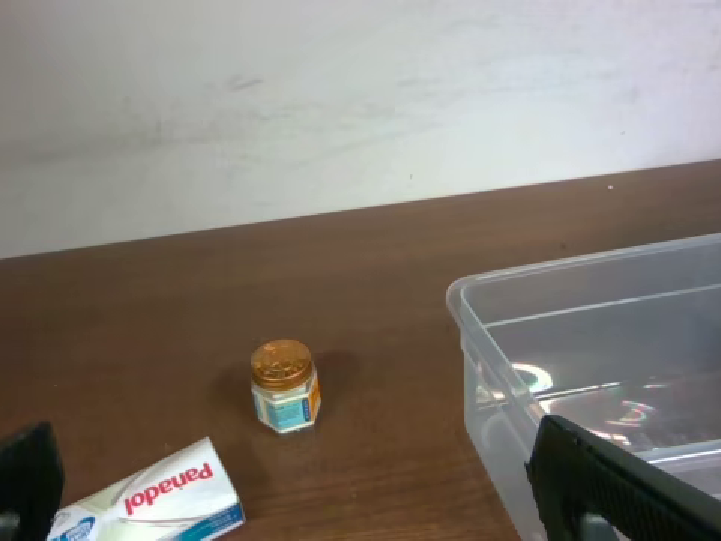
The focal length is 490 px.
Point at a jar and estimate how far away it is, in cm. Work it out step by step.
Position in the image: (287, 398)
Edge pixels: (275, 340), (293, 430)
Size in the image = sqrt((293 - 275)**2 + (430 - 340)**2) = 92 px
Actual size ~ 5.9 cm
Distance from the camera = focal length * actual size / size in the image = 490 * 5.9 / 92 = 31.4 cm
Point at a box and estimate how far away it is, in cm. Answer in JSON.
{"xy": [173, 502], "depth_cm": 25.9}
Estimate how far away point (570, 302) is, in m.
0.280
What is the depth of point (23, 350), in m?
0.456
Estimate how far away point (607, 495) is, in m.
0.072
